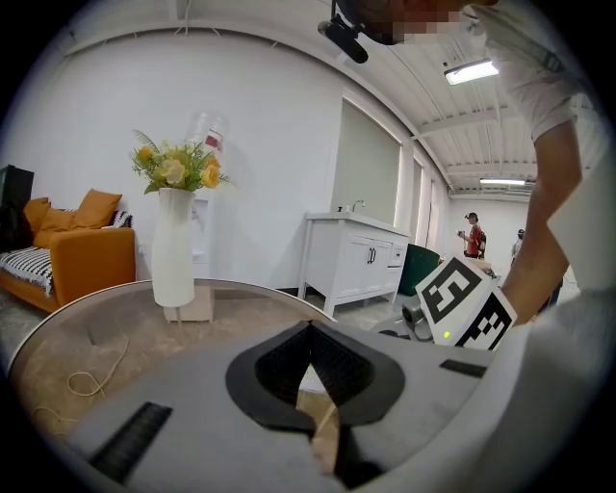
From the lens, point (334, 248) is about 97.5 centimetres away.
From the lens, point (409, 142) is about 204.0 centimetres away.
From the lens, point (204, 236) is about 71.1 centimetres away.
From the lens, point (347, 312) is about 118.9 centimetres away.
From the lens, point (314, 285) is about 117.9 centimetres away.
